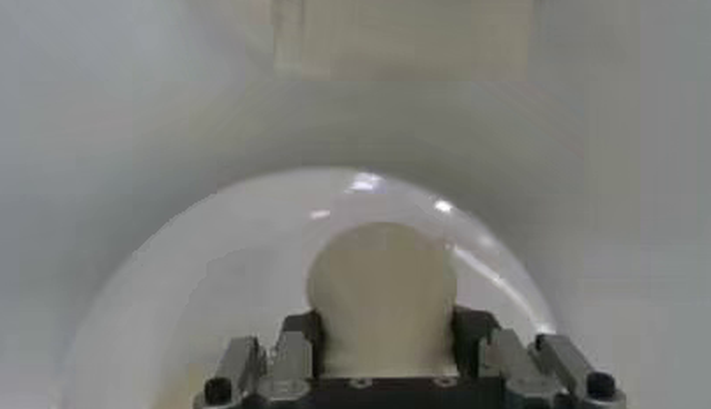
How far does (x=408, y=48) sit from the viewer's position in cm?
19.2

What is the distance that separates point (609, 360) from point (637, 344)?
0.97 inches

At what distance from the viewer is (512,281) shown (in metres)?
0.378

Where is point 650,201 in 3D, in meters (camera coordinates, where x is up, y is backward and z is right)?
(0.002, -0.416, 0.213)

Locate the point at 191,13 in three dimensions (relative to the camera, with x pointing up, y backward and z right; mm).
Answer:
(124, -374, -106)

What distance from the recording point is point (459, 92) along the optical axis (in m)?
0.399

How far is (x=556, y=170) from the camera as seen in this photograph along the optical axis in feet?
1.335

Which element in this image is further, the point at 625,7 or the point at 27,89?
the point at 625,7

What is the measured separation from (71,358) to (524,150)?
0.314 m

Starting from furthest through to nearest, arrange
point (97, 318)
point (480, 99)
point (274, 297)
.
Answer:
1. point (480, 99)
2. point (274, 297)
3. point (97, 318)

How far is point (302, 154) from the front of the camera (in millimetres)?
379

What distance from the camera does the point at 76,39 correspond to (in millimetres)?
362

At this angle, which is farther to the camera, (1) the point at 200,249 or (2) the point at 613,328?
(2) the point at 613,328

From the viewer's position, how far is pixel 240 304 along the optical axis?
36.0 centimetres

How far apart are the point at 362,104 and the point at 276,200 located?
0.089m

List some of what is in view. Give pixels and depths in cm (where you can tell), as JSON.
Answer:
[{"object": "plate", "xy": [149, 314], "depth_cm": 34.5}, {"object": "bun", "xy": [380, 284]}]

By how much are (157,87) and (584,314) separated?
325 millimetres

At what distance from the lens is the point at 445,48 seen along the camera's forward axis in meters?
0.194
